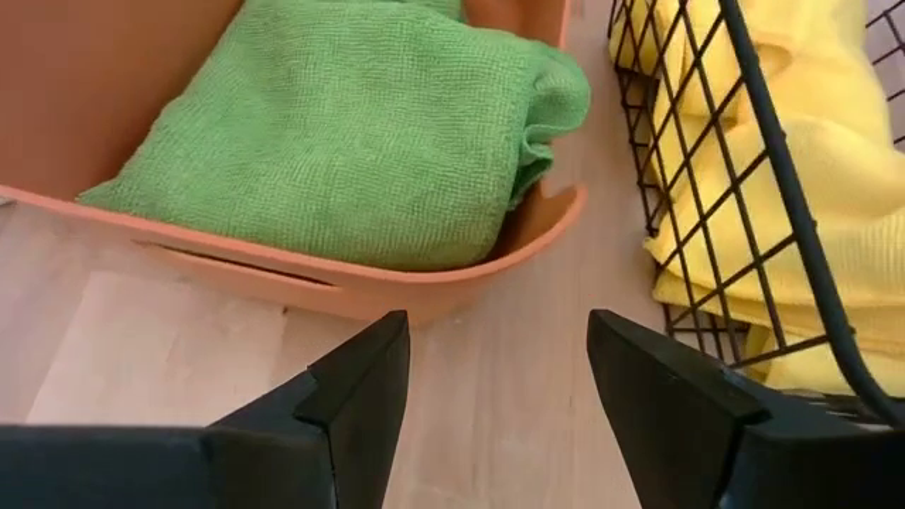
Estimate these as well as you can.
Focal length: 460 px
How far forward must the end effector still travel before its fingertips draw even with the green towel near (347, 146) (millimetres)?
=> 77
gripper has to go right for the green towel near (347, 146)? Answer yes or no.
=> No.
